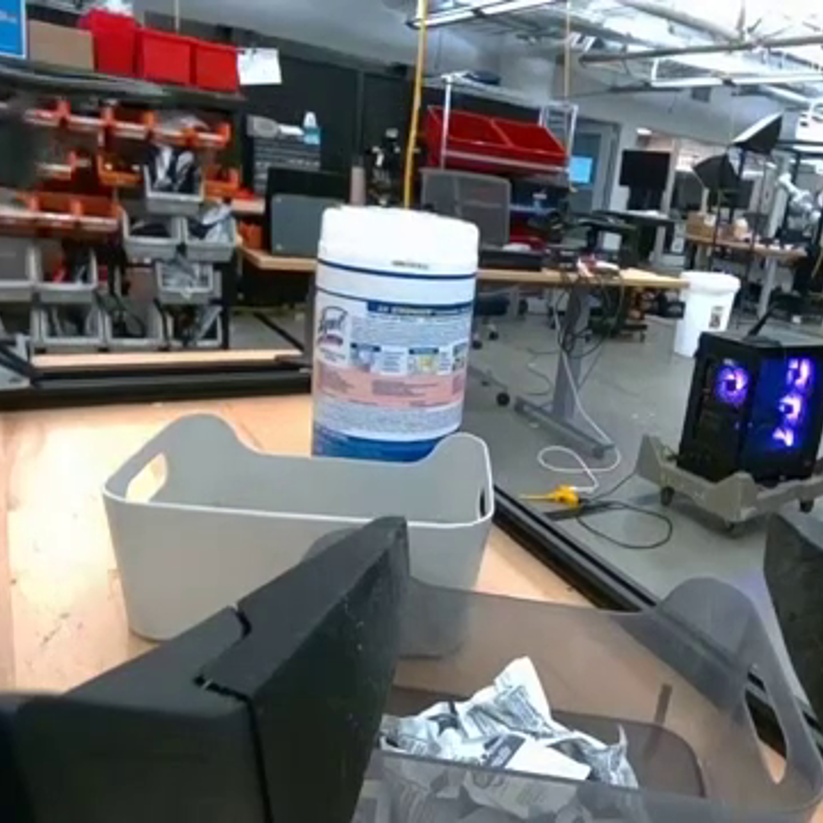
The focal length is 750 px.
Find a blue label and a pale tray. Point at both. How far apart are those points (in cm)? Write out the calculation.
Blue label: pixel (389, 332), depth ≈ 48.9 cm
Pale tray: pixel (293, 538), depth ≈ 37.2 cm
Difference in the image plane ≈ 12.0 cm
Depth difference = 48.9 - 37.2 = 11.7 cm
Total distance = √(difference in the image plane² + depth difference²) = √(12.0² + 11.7²) = 16.8 cm
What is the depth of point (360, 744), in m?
0.085
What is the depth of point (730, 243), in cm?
496.8
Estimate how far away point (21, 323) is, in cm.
210.6
